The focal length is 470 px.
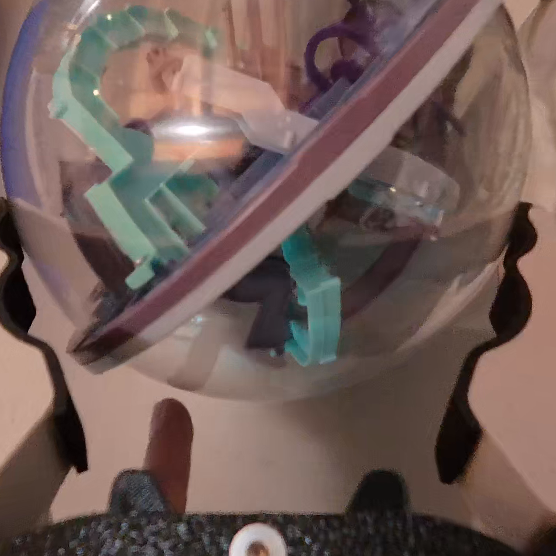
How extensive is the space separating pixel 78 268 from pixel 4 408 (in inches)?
1.60

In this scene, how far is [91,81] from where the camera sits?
0.10 m

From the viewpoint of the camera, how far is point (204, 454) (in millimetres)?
231

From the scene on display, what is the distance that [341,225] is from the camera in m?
0.10

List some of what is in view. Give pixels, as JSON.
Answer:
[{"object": "clear plastic maze ball", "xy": [265, 133]}]

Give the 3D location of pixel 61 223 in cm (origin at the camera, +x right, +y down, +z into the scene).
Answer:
(-4.9, -1.3, 10.3)

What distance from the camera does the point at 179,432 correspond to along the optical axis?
0.23m

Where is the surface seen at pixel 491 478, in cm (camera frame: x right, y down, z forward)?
(2.9, 2.7, 6.9)

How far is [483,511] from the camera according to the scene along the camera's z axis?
0.240 feet

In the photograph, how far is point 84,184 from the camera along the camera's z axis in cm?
9.9

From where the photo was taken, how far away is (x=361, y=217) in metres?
0.10

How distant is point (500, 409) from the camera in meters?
0.07
